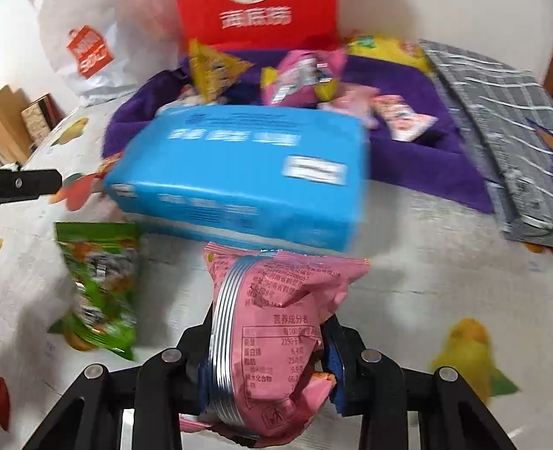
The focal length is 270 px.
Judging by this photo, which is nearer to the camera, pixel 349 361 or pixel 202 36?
pixel 349 361

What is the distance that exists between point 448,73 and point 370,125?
136mm

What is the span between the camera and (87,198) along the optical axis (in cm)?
21.6

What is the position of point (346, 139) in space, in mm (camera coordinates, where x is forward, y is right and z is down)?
(140, 39, -48)

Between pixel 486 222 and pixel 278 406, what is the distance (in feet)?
0.68

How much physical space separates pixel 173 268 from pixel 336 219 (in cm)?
11.2

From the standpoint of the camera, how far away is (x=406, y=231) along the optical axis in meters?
0.17

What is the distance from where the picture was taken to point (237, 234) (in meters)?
0.15

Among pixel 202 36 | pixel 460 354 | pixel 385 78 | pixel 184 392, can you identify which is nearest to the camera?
pixel 184 392

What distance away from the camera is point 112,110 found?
33.1 cm

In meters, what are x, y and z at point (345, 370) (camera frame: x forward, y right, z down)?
(0.071, 0.022, 0.045)

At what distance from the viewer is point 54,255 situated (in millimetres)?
178

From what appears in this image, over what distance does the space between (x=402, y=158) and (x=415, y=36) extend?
0.35 m

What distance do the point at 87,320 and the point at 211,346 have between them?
98mm

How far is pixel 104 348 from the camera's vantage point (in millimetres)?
128

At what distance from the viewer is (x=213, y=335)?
7.9cm

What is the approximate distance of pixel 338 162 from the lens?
129mm

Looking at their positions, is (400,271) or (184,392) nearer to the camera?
(184,392)

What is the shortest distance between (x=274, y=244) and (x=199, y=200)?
48mm

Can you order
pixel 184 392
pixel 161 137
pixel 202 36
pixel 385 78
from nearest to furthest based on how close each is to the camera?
pixel 184 392, pixel 161 137, pixel 385 78, pixel 202 36

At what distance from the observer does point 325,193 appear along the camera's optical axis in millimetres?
120

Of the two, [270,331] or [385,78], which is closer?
[270,331]

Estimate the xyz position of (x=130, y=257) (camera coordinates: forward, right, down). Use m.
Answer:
(0.144, -0.089, 0.019)
